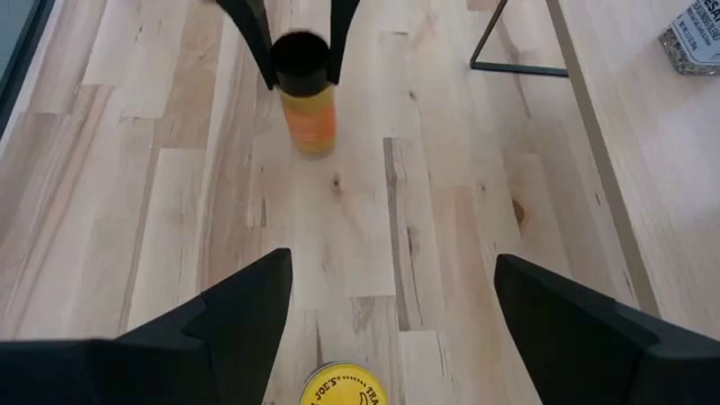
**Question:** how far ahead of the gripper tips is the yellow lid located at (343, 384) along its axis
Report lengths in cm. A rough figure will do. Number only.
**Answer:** 5

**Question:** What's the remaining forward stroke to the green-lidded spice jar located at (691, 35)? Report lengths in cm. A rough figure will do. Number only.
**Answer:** 19

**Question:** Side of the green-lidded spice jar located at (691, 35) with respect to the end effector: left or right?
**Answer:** right

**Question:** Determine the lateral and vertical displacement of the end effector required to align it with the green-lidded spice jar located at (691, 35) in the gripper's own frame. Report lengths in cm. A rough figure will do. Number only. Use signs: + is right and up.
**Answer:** [22, 8]

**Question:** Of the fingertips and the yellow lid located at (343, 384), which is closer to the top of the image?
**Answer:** the fingertips

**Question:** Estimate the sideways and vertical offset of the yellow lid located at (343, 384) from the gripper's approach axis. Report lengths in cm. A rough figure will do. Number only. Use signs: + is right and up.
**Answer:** [-2, -10]

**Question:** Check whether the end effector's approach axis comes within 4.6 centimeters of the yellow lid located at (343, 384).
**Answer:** no

